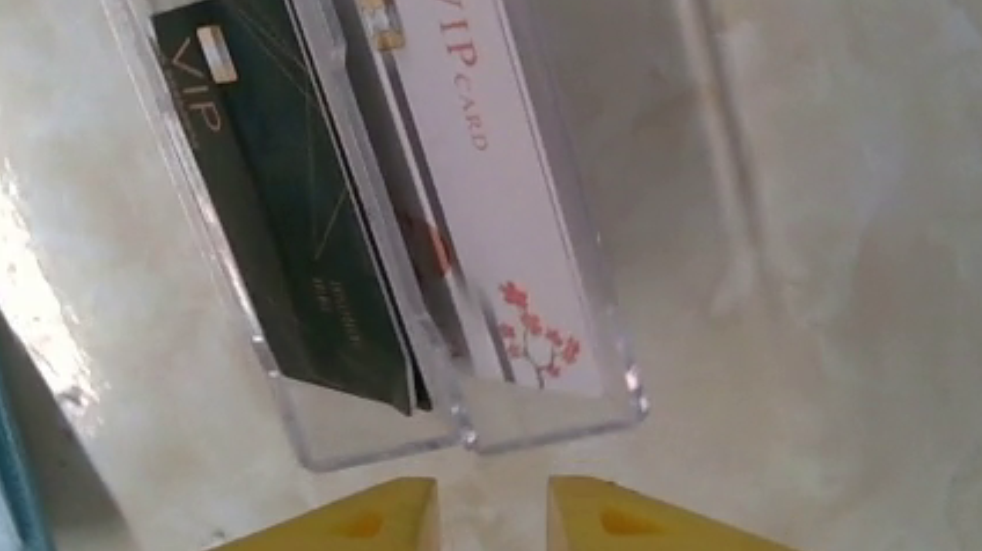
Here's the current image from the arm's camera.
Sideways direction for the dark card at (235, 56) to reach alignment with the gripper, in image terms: right.
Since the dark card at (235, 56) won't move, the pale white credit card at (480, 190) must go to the left in the image to meet it.
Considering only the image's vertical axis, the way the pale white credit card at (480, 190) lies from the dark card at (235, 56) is down.
